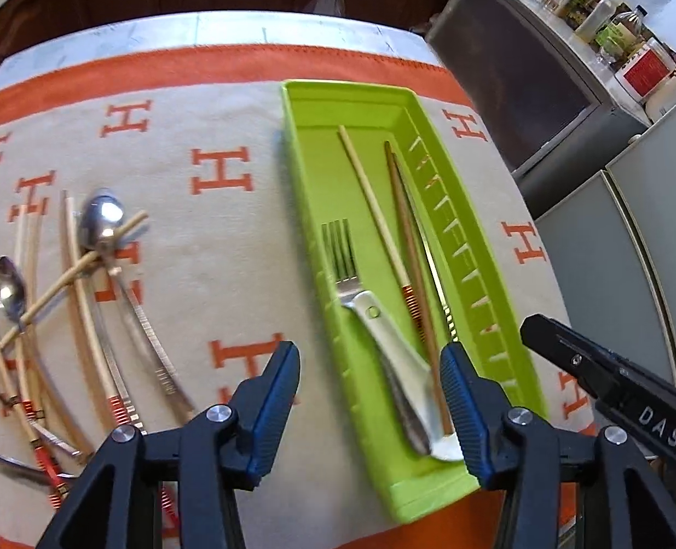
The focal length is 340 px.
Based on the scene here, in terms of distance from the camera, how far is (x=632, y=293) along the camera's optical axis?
0.411 metres

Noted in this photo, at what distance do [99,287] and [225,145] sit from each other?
0.470 feet

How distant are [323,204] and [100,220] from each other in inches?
6.41

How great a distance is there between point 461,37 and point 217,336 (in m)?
0.915

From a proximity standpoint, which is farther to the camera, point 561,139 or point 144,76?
point 561,139

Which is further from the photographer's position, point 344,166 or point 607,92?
point 607,92

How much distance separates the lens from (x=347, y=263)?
22.4 cm

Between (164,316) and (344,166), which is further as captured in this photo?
(344,166)

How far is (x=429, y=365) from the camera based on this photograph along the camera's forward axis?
0.678 ft

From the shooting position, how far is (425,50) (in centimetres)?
39.4

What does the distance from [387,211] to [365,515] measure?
0.217m

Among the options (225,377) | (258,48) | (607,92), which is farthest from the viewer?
(607,92)

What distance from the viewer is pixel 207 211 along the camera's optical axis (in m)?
0.219

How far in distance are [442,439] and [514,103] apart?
69.7 cm

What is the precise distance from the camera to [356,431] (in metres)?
0.186

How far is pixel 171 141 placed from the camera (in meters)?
0.232

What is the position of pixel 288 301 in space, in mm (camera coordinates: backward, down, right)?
(-211, 17, -32)

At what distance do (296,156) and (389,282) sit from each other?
4.17 inches

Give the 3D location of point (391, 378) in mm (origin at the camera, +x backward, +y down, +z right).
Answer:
(-197, 64, 32)

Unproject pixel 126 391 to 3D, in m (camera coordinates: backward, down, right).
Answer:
(-0.162, 0.069, -0.126)

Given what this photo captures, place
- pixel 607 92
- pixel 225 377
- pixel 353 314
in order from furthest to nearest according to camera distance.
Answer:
pixel 607 92, pixel 353 314, pixel 225 377

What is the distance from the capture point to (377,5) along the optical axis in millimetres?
725

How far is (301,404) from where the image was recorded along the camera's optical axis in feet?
0.621
